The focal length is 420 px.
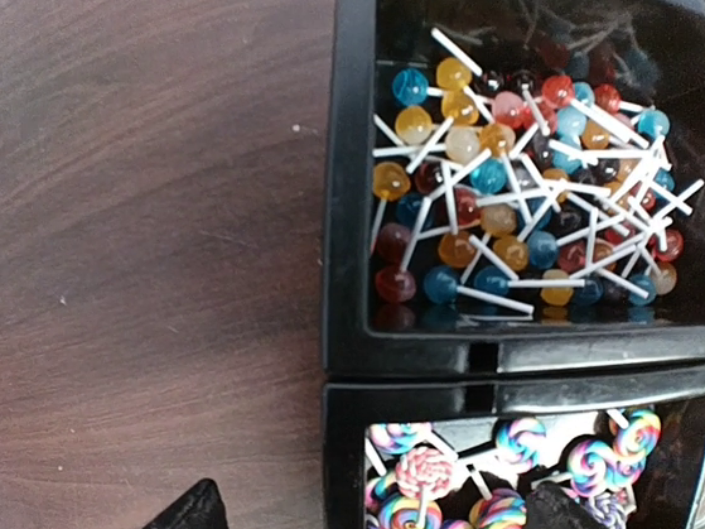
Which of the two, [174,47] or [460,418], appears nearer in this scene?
[460,418]

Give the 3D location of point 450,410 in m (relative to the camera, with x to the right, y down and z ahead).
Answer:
(0.022, 0.032, 0.088)

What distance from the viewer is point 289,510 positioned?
0.545ft

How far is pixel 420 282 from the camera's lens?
0.525ft

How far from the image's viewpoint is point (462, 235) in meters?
0.154

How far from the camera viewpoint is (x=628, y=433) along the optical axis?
0.153m

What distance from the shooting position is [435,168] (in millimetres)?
154

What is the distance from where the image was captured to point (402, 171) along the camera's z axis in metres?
0.155

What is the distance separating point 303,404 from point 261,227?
0.074 meters

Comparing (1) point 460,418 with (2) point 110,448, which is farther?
(2) point 110,448

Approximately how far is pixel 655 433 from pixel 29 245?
310 millimetres

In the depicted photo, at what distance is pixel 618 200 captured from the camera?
150 millimetres

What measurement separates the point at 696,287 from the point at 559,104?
9.9 cm

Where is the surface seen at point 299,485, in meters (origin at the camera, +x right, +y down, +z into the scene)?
(-0.024, 0.095, 0.166)

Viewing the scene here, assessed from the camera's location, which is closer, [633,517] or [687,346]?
[687,346]

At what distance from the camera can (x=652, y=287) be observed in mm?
151

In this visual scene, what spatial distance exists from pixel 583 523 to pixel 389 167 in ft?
0.425

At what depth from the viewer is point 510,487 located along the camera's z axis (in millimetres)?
162

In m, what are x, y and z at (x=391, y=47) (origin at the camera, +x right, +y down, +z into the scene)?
(0.014, -0.084, 0.149)

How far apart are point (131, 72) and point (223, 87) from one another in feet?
0.161

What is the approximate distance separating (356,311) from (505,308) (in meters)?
0.086
